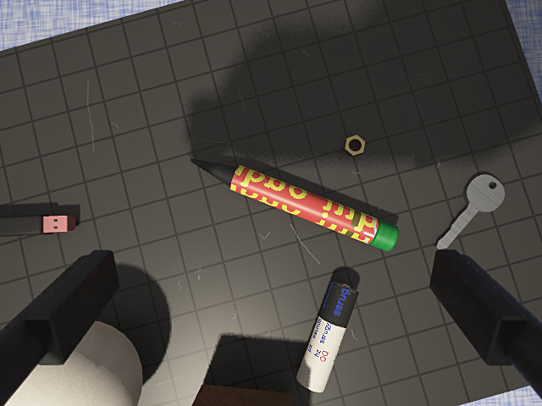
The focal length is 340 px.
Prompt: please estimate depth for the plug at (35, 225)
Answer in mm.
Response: Approximately 168mm.

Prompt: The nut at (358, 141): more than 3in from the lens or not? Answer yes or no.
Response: Yes.

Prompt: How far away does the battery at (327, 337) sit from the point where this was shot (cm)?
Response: Estimated at 16.0cm.

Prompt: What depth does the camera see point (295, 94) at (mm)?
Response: About 183mm from the camera.

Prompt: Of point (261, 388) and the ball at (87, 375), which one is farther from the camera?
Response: That would be point (261, 388).

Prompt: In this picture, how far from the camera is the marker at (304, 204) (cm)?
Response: The marker at (304, 204) sits about 16.5cm away.

